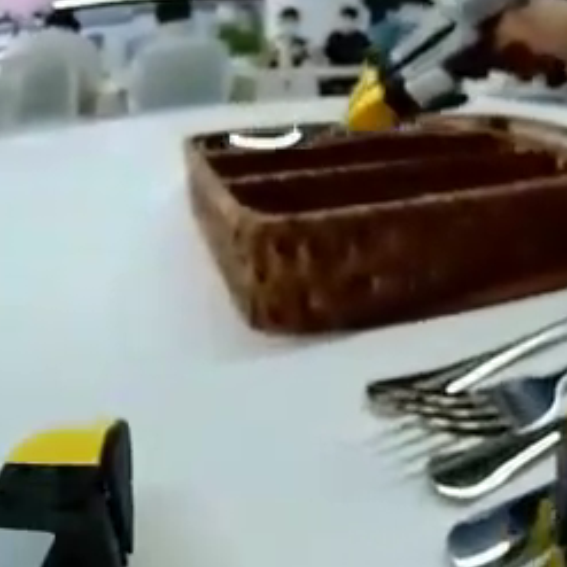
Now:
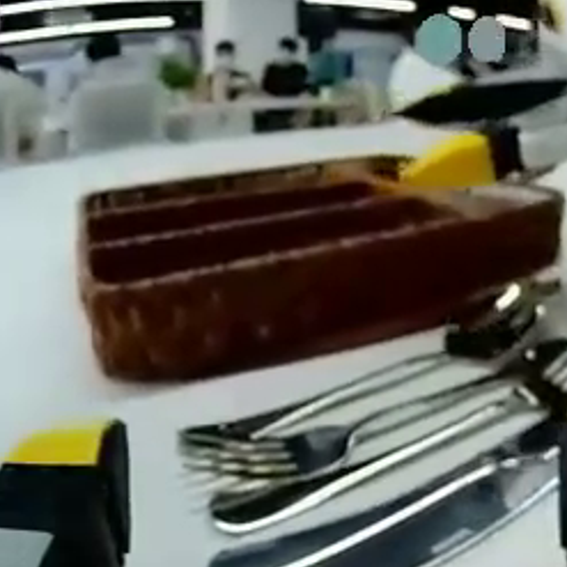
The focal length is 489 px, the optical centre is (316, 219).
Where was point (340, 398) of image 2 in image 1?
[526, 349]
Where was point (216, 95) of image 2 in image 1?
[281, 60]
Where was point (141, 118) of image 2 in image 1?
[207, 79]
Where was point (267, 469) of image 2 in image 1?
[476, 425]
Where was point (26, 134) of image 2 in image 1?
[88, 93]
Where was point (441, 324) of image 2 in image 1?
out of view
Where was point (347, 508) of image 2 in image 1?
out of view
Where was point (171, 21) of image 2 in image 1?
out of view
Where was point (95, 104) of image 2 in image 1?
[160, 65]
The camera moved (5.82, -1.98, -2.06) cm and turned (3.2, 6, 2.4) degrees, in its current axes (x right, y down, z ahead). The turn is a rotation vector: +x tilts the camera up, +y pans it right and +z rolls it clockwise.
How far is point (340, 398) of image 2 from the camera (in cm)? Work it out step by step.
In image 1: (526, 349)
Lens distortion: too large to triangulate
Estimated depth ≈ 20.4 cm
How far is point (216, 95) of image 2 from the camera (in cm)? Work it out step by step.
In image 1: (281, 60)
Lens distortion: small
With the camera's turn undone = (281, 60) rotated by (-3.2, -6, -2.4) degrees = (224, 90)
Disparity in x = 224 − 216 = 8 px, too small to triangulate
Estimated depth ≈ 281.0 cm
